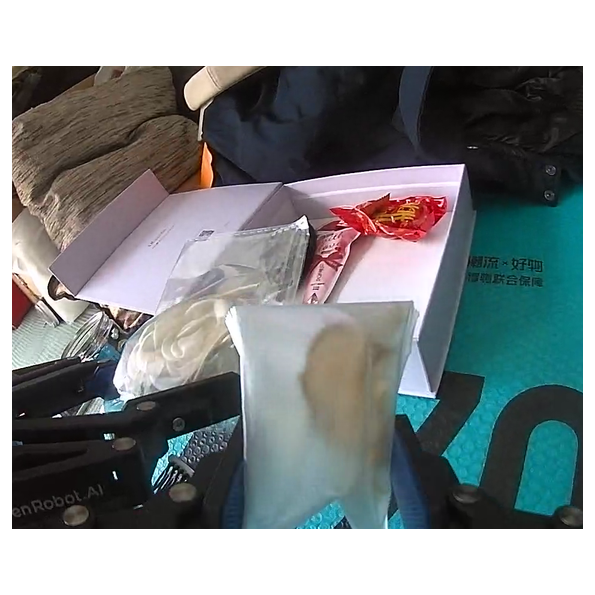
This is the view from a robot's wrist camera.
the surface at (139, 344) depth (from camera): 16.5 centimeters
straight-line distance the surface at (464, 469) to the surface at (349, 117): 35.5 centimeters
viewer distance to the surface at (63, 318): 60.0 centimeters
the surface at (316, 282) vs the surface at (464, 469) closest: the surface at (464, 469)
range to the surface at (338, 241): 38.4 centimeters
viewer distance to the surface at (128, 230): 50.5 centimeters
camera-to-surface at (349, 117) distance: 36.8 centimeters
